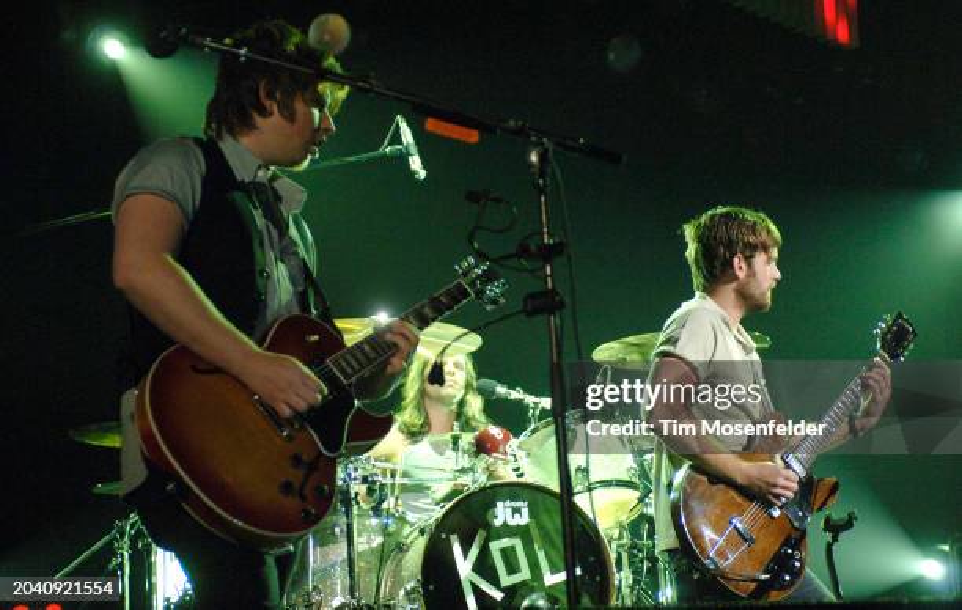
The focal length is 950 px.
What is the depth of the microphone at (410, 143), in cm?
571.1
